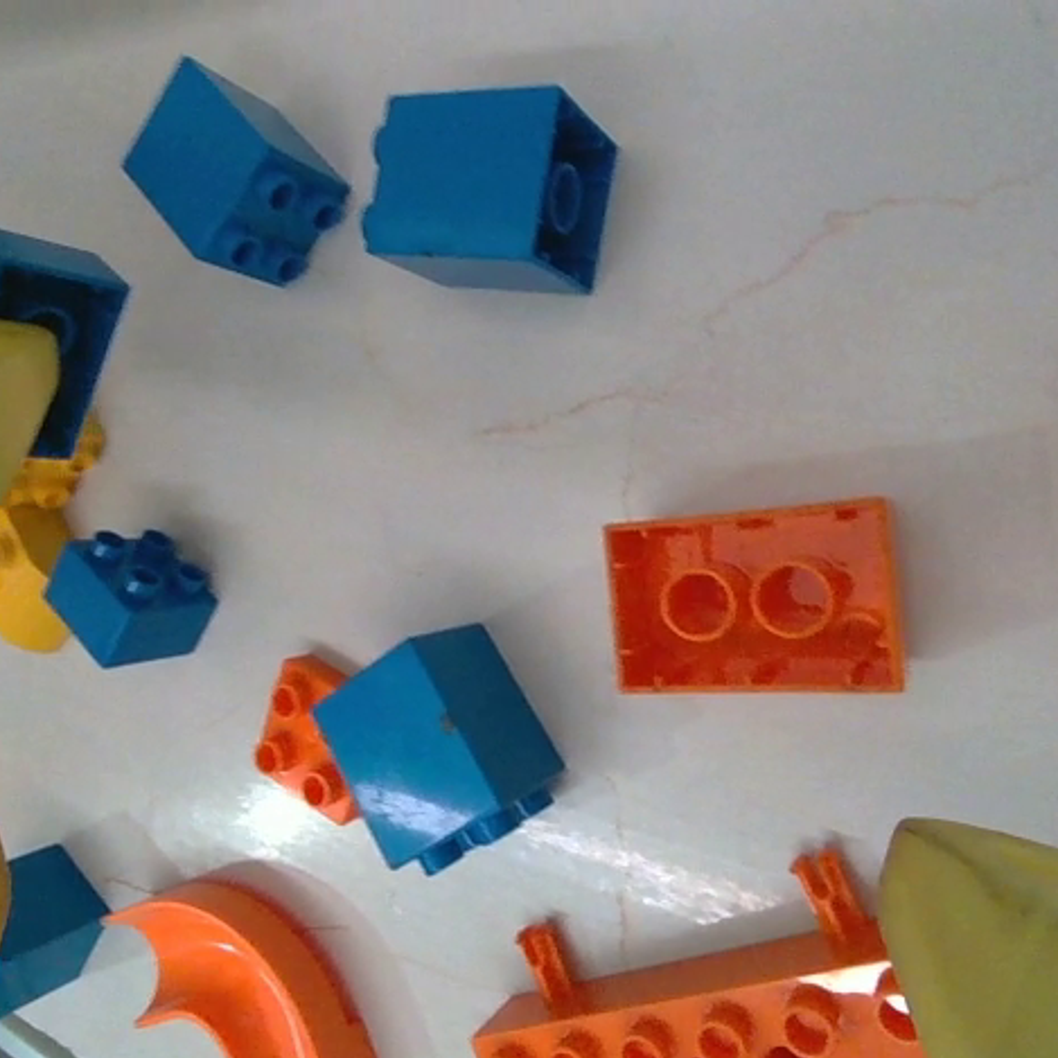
If this photo were rotated 90 degrees clockwise, would the orange brick @ 774,598 end up above or below the bigger blue lego @ 447,756?
below
Drawing a vertical line through the orange brick @ 774,598, how many of the bigger blue lego @ 447,756 and the orange brick @ 774,598 lie strictly to its left in the picture: one or none?
one
